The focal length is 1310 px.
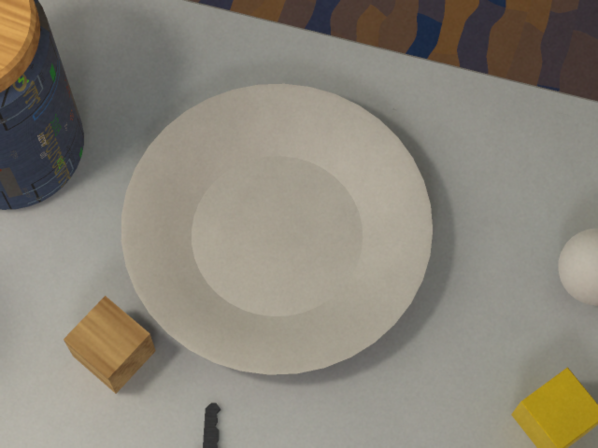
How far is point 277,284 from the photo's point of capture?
68.7 centimetres

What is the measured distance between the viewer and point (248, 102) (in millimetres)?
709

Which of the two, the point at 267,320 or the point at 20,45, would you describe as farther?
the point at 267,320

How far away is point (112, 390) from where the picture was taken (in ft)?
2.190

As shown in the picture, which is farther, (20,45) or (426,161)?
(426,161)

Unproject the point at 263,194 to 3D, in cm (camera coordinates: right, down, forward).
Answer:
(-1.9, -1.6, 70.5)

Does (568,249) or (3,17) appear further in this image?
(568,249)

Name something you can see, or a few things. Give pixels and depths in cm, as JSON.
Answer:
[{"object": "block", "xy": [110, 344], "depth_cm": 64.5}]

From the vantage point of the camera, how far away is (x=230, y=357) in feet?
2.155

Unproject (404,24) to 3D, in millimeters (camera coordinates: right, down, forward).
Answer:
(127, -242, 1591)

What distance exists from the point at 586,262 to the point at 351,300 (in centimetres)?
12.0

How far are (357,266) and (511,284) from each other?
0.269 ft

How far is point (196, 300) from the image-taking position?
2.223ft

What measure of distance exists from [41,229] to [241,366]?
0.448 ft

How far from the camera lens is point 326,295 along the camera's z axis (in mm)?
685

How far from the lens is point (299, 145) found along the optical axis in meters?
0.712

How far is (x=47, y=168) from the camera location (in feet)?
2.206

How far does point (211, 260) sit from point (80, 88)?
0.128 metres
